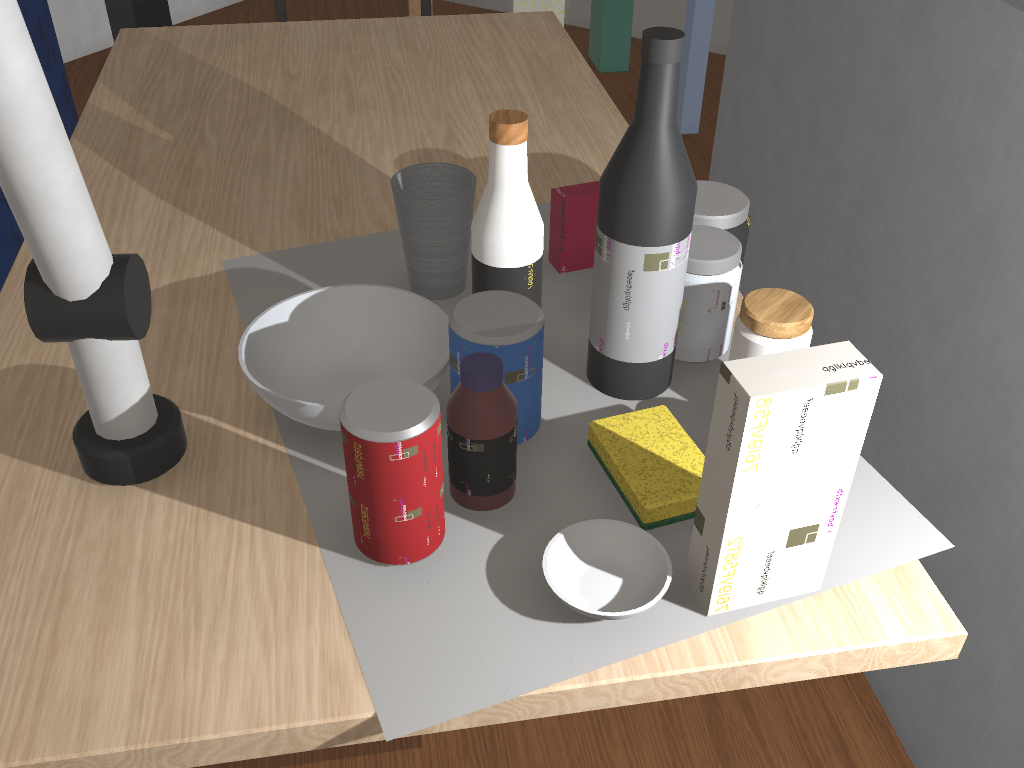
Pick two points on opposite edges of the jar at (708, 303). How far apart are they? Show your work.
Real size: about 11.9 cm
Edge pixels: (701, 362), (719, 228)
Size in pixels = sqrt((719 - 701)^2 + (362 - 228)^2) = 135 px
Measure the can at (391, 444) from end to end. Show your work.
Real size: about 13.3 cm
Edge pixels: (387, 378), (399, 565)
Size in pixels = sqrt((399 - 387)^2 + (565 - 378)^2) = 187 px
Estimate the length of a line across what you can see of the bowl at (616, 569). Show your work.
Real size: about 8.7 cm
Edge pixels: (543, 569), (671, 569)
Size in pixels = 671 - 543 = 128 px
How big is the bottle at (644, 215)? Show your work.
Real size: about 30.4 cm
Edge pixels: (620, 398), (669, 27)
Size in pixels = sqrt((669 - 620)^2 + (398 - 27)^2) = 374 px
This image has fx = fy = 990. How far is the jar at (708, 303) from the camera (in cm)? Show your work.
Distance = focal length * real size / size in pixels = 990 * 11.9 / 135 = 87.3 cm
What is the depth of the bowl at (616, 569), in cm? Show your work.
Distance = focal length * real size / size in pixels = 990 * 8.7 / 128 = 67.3 cm
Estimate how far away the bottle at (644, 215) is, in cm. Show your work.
Distance = focal length * real size / size in pixels = 990 * 30.4 / 374 = 80.5 cm
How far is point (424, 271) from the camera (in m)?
0.957
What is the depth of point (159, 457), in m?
0.758
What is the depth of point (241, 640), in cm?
64.6
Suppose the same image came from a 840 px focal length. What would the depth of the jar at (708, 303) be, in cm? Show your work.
Distance = focal length * real size / size in pixels = 840 * 11.9 / 135 = 74.0 cm
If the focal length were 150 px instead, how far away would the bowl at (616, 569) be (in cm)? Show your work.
Distance = focal length * real size / size in pixels = 150 * 8.7 / 128 = 10.2 cm
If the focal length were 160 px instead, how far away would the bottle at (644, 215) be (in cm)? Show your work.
Distance = focal length * real size / size in pixels = 160 * 30.4 / 374 = 13.0 cm
